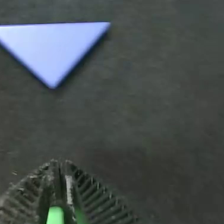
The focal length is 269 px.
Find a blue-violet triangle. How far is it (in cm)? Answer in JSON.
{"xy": [50, 44], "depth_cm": 14.8}
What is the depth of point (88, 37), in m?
0.150
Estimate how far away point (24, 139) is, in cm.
15.4
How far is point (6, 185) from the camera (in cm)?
15.3
